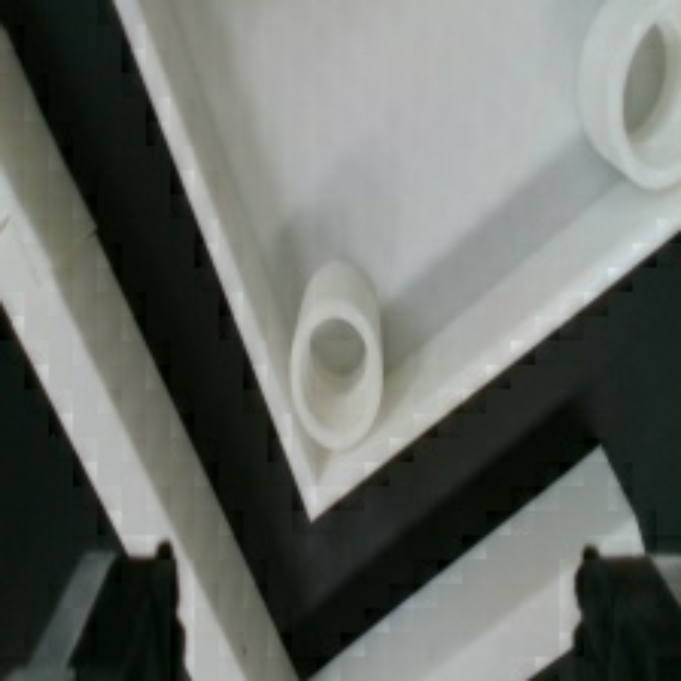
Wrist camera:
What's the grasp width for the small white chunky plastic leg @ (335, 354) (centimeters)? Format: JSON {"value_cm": 3.1}
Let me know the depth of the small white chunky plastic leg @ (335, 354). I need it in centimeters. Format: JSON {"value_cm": 19.6}
